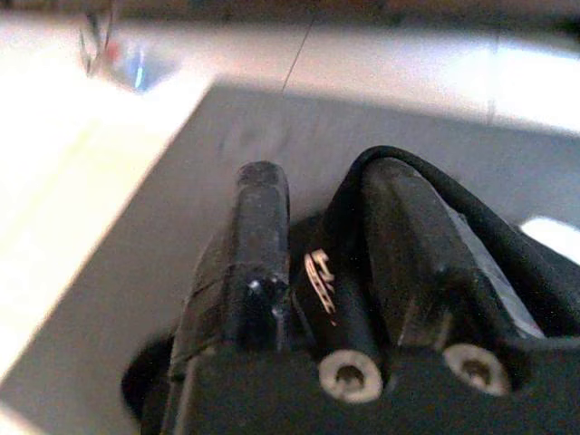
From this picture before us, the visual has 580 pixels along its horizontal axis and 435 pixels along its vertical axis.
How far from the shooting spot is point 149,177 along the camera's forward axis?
514 millimetres

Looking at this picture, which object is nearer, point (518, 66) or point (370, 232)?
point (370, 232)

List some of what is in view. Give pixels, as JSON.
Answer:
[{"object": "hanger", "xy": [463, 199]}]

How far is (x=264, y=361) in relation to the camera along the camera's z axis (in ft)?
0.202

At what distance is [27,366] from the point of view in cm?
39.7

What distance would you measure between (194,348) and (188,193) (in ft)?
1.353

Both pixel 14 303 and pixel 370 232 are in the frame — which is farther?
pixel 14 303

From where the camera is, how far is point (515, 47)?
1054 millimetres

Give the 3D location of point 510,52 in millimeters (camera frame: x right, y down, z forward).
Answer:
(659, -475, 1048)

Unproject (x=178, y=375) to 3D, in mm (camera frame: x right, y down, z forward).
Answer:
(-21, 32, 71)

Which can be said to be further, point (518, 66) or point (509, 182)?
point (518, 66)

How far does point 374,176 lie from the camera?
90 millimetres

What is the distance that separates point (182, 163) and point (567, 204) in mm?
456

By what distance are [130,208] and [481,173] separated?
0.435m

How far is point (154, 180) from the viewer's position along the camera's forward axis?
0.505 metres

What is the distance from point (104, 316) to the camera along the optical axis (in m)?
0.400

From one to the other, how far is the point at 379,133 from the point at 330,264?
0.390 m

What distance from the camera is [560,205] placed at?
36.1cm
